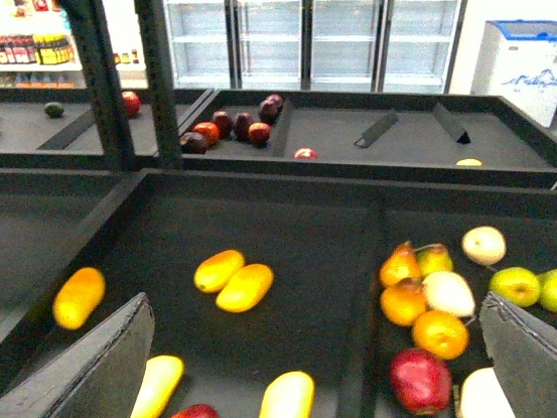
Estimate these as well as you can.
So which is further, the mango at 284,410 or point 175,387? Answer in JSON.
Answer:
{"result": "point 175,387"}
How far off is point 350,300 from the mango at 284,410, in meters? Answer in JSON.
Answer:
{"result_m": 0.268}
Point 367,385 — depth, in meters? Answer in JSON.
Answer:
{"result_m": 0.544}
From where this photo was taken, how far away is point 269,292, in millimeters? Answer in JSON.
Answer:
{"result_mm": 748}
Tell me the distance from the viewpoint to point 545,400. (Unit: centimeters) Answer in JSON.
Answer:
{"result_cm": 7.8}
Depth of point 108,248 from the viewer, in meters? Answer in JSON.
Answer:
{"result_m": 0.844}
